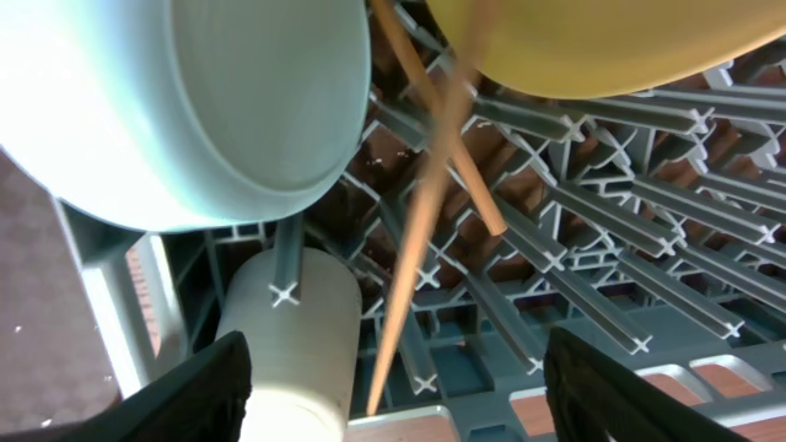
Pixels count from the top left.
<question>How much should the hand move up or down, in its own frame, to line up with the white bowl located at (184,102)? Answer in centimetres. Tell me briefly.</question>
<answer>It's 5.9 cm up in the gripper's frame.</answer>
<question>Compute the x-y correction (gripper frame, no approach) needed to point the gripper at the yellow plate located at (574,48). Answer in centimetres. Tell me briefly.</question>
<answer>You'd move 5.4 cm right and 6.8 cm up.</answer>
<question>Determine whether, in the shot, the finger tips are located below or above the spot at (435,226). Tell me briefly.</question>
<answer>In the shot, the finger tips are below the spot at (435,226).</answer>
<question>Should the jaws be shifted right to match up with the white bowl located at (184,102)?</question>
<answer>no</answer>
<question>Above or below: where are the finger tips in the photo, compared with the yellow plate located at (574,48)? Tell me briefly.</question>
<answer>In the photo, the finger tips are below the yellow plate located at (574,48).</answer>
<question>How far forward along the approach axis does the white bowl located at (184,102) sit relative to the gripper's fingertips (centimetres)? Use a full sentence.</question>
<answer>The gripper's remaining advance to be level with the white bowl located at (184,102) is 1.6 cm.</answer>
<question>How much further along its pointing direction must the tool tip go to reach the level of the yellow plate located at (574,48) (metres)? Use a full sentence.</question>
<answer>Counting only the direction the gripper points, the yellow plate located at (574,48) is ahead of the jaw tips by 0.056 m.</answer>
